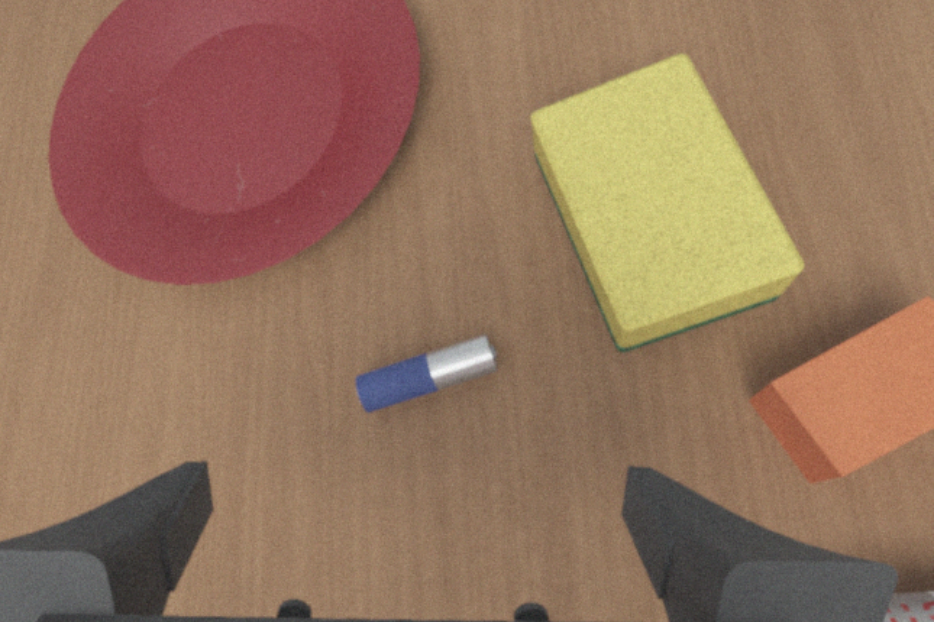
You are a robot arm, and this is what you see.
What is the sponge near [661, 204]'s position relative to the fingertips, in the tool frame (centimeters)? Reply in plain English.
7.8 cm to the right, 4.4 cm up and 9.4 cm forward in the hand's frame.
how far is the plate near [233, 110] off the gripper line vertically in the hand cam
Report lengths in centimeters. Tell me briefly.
6.6 cm up in the wrist view.
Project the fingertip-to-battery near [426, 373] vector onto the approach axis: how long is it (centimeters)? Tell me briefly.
Something like 8.9 cm.
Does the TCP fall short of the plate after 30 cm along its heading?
nope
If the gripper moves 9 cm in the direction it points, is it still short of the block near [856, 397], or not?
nope
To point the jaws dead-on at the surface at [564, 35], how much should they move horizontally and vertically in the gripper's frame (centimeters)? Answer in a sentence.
Slide 5.9 cm to the right and 9.7 cm up.
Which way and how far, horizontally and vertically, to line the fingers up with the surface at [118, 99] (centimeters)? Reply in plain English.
14.3 cm to the left and 7.1 cm up, then it's aligned.
